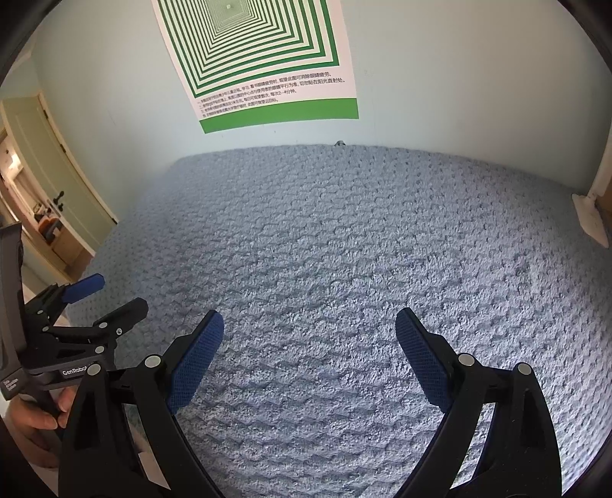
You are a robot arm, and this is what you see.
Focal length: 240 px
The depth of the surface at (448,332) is 8.7 inches.
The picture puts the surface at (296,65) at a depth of 15.6 inches.
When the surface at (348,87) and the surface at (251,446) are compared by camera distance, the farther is the surface at (348,87).
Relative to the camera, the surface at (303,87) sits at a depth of 17.3 inches.
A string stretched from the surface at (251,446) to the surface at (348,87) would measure 24.3 inches.
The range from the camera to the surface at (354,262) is 12.2 inches.
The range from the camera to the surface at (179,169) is 26.6 inches.
